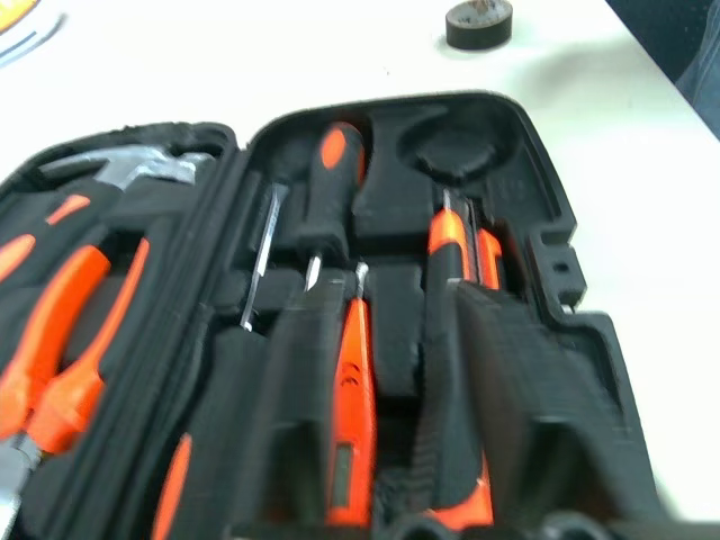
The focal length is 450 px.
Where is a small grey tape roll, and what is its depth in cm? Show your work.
Pixel: (478, 23)
Edges: (446, 25), (511, 25)
Size in pixels = 511 - 446 = 65 px
Real size ≈ 4.3 cm
Distance from the camera = focal length · real size / size in pixels = 450 · 4.3 / 65 = 29.8 cm
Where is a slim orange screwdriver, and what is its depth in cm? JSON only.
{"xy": [351, 384], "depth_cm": 13.1}
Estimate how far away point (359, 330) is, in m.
0.140
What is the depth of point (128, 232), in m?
0.183
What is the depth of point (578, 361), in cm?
12.4
